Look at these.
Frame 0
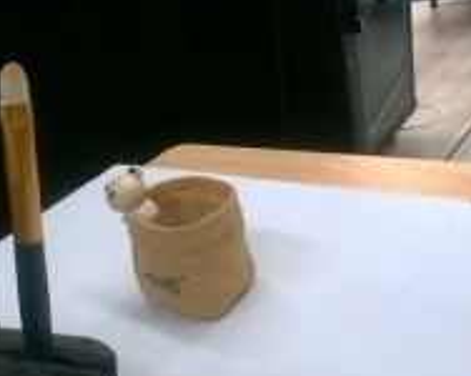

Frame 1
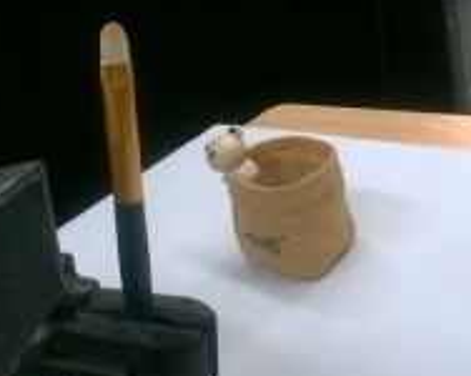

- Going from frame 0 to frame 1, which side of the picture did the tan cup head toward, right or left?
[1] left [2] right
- 2
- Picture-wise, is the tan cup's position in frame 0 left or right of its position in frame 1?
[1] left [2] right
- 1
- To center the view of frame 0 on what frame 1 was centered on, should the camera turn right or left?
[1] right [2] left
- 2
